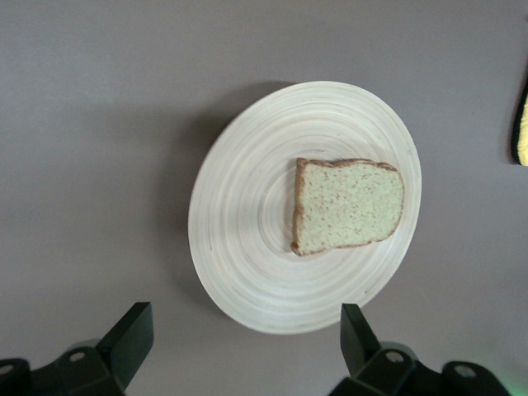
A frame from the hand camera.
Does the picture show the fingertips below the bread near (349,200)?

yes

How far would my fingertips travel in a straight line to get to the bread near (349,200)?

0.259 m

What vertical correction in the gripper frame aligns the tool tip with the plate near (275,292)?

0.072 m down

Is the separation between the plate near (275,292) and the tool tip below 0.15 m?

no

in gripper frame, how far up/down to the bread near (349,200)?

0.044 m up

